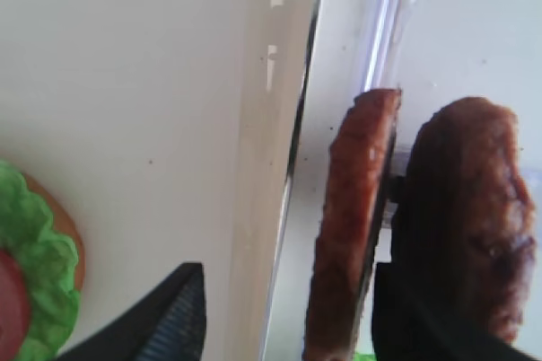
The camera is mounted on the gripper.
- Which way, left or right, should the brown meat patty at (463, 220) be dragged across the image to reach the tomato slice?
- left
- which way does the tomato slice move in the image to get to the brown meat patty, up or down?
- up
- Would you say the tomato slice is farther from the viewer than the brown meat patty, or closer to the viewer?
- farther
